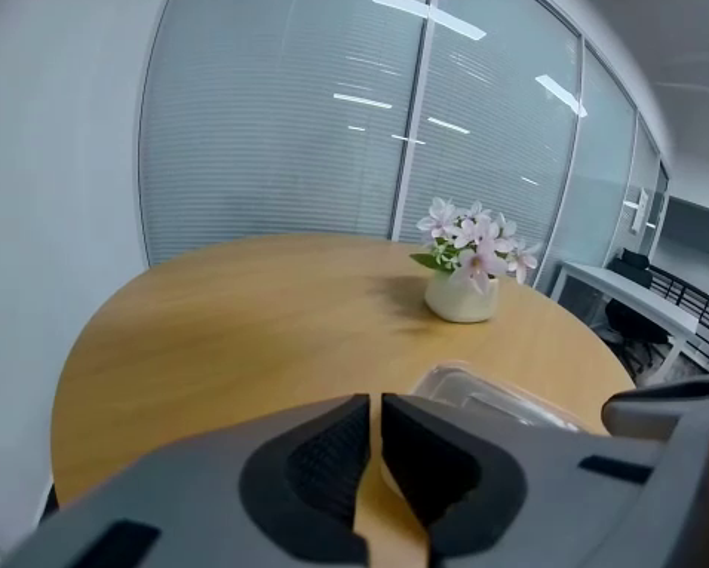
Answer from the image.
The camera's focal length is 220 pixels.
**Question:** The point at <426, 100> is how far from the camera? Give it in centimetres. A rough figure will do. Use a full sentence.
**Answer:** From the viewpoint of this photo, the point at <426, 100> is 72 centimetres away.

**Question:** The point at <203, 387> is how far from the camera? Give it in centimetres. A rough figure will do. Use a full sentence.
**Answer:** From the viewpoint of this photo, the point at <203, 387> is 18 centimetres away.

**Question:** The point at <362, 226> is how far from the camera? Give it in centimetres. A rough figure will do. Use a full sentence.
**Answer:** From the viewpoint of this photo, the point at <362, 226> is 92 centimetres away.

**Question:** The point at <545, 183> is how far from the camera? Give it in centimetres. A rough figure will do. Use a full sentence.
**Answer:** From the viewpoint of this photo, the point at <545, 183> is 96 centimetres away.

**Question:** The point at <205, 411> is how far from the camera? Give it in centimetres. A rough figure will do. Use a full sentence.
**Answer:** From the viewpoint of this photo, the point at <205, 411> is 16 centimetres away.

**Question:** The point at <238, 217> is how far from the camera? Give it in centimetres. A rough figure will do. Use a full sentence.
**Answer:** From the viewpoint of this photo, the point at <238, 217> is 80 centimetres away.

